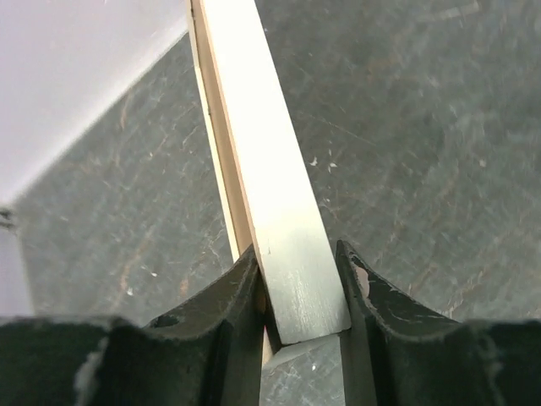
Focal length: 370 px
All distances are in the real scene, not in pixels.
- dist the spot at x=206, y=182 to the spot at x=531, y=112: 38.9 cm
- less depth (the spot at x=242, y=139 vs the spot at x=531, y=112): the spot at x=242, y=139
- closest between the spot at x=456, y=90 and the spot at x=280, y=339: the spot at x=280, y=339
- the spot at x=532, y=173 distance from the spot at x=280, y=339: 32.5 cm
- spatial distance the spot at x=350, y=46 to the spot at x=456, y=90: 14.8 cm
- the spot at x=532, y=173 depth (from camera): 31.5 cm
